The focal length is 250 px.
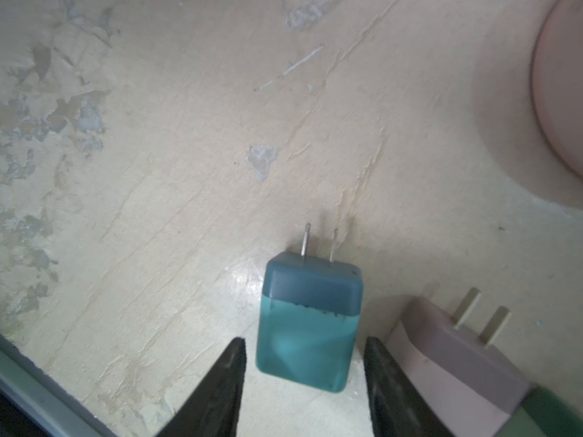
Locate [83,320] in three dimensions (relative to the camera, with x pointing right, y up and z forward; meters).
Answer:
(-0.125, -0.057, 0.157)

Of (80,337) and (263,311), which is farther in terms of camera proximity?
(80,337)

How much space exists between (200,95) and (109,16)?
2.89 inches

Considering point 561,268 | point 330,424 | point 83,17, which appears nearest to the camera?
point 561,268

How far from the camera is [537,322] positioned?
102mm

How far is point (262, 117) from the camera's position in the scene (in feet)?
0.420

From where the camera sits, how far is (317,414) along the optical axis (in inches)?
4.95

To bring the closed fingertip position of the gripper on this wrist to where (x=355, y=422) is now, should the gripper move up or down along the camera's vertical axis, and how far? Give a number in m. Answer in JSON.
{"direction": "down", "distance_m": 0.046}

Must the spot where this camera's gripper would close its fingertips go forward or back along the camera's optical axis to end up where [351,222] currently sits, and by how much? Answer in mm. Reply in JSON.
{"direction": "forward", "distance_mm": 25}

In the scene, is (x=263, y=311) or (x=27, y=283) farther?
(x=27, y=283)

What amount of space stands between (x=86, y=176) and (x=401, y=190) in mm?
179

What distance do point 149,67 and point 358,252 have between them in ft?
0.489

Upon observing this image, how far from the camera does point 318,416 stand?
126 mm

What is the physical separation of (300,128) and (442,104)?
67 mm

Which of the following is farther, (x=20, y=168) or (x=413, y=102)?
(x=20, y=168)

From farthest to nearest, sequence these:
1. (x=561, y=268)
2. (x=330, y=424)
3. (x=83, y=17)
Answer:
(x=83, y=17) > (x=330, y=424) > (x=561, y=268)

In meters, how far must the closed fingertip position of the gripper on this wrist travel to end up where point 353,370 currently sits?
0.043

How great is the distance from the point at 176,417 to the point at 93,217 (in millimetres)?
135

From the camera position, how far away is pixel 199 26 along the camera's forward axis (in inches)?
5.31

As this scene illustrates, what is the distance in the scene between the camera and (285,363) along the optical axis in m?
0.105

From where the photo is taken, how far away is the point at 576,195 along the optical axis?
0.098 m

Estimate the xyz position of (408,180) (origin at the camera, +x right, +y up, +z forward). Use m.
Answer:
(0.055, 0.017, 0.113)

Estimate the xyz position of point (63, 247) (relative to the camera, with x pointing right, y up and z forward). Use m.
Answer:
(-0.138, -0.016, 0.159)

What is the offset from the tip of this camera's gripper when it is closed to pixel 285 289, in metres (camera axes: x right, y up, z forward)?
(-0.007, 0.022, 0.009)

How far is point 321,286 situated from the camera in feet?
0.330

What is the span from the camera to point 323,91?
12.1 cm

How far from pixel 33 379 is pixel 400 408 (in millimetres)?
230
